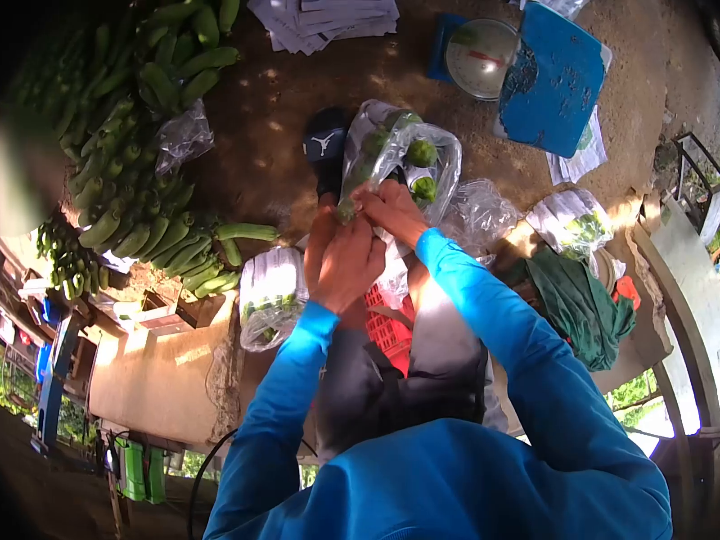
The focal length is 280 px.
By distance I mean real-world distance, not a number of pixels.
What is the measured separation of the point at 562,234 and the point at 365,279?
0.78 m

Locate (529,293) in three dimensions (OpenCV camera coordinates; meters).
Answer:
(0.764, 0.100, 1.078)

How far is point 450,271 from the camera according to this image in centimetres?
33.8

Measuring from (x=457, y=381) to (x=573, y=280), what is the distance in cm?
90.7

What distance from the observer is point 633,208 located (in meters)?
0.85

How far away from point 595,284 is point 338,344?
104.4 cm

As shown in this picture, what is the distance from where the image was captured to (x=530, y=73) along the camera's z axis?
12.82 inches

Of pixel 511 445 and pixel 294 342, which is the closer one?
pixel 511 445

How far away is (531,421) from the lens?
0.21 meters

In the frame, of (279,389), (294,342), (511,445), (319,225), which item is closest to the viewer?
(511,445)

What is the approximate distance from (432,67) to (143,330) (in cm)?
205.1

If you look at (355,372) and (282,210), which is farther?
(282,210)

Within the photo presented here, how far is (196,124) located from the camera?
1.809 feet

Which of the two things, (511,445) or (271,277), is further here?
(271,277)

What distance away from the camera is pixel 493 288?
0.31 m

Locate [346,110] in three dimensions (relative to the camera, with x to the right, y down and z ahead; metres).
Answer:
(-0.043, -0.417, 0.633)

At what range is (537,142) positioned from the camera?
1.417 ft

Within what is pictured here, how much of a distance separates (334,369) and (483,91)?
0.65 metres

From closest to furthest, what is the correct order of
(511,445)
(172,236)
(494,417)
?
(511,445)
(494,417)
(172,236)

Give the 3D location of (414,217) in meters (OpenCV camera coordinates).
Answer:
(0.073, -0.072, 0.369)

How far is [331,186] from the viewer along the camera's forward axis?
0.66 metres

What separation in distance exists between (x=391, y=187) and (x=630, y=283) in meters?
1.31

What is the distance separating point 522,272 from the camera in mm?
1125
